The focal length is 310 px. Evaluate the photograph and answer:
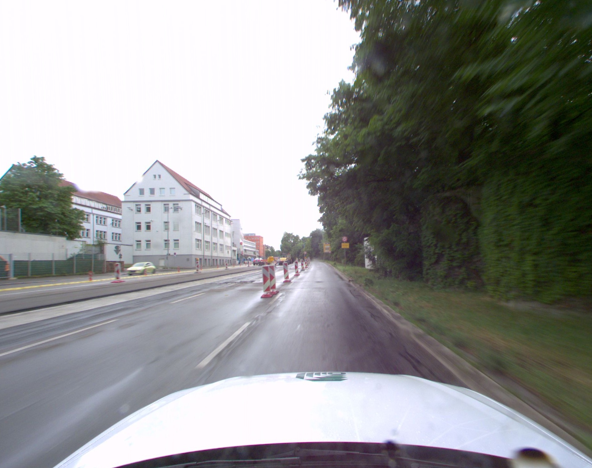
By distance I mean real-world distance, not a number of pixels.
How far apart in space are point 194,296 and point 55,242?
36.2m

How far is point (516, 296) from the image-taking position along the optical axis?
25.3 feet

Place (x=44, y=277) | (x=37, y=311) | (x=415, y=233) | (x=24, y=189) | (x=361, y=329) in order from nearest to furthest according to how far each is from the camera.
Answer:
(x=361, y=329) < (x=37, y=311) < (x=415, y=233) < (x=44, y=277) < (x=24, y=189)

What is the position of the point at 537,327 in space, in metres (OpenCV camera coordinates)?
(4.58, 1.74, 5.34)

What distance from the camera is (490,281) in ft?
28.8

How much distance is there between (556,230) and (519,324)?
3035 mm

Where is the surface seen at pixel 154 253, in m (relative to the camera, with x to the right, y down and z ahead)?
(-28.86, 4.21, 65.51)

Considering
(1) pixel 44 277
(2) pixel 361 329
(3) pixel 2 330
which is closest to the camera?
(2) pixel 361 329

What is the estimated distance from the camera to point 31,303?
10.9 metres

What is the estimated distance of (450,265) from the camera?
1154 centimetres

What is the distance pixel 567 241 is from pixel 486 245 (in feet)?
8.55

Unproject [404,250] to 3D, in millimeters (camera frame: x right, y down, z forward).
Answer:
(5711, 887, 15472)

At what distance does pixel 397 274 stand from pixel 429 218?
5.63 metres

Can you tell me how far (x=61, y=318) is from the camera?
871 cm

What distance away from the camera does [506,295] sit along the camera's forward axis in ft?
26.5

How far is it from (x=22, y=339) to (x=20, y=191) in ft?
177

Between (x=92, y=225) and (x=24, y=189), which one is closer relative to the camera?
(x=24, y=189)

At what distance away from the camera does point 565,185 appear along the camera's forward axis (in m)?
6.65

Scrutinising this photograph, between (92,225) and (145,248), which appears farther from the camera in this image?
(92,225)

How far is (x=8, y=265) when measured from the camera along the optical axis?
2975cm

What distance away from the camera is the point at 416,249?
14830 millimetres

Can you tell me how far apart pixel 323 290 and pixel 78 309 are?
893 centimetres
